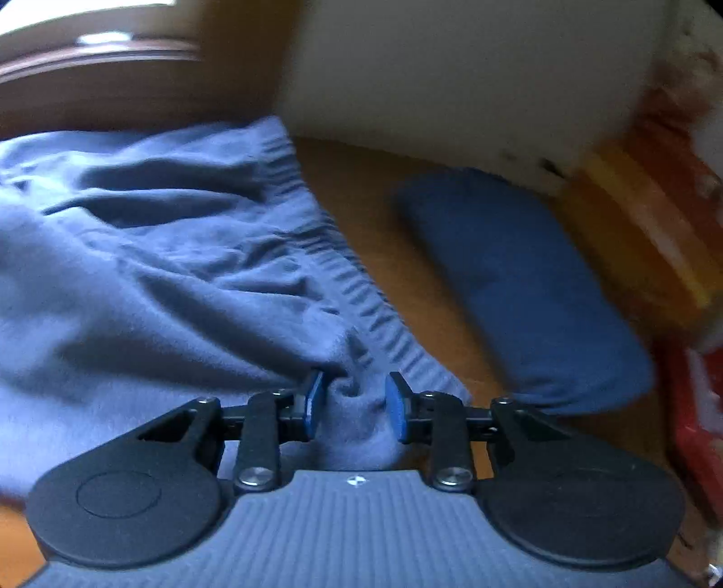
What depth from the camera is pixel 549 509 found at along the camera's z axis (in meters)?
0.047

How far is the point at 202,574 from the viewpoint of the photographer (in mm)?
32

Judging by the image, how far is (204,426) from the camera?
7.1 centimetres

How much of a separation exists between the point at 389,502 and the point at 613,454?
52 mm

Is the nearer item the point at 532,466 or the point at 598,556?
the point at 598,556

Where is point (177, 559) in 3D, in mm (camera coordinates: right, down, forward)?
(-28, 37, 34)

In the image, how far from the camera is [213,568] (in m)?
0.034

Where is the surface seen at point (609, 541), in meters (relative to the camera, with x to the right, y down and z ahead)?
(0.040, 0.037, 0.034)

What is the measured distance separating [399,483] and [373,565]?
0.059ft

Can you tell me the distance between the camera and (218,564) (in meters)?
0.034

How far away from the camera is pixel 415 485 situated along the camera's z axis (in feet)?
0.182

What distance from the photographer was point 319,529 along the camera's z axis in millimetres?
44

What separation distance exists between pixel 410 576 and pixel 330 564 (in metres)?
0.012

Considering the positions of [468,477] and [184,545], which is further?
[468,477]

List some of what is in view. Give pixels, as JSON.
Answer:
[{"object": "table", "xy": [375, 190]}, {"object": "folded cloth", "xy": [533, 289]}]

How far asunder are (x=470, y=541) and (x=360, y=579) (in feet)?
0.060

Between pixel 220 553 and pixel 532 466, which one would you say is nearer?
pixel 220 553

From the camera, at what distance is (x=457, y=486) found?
0.177ft
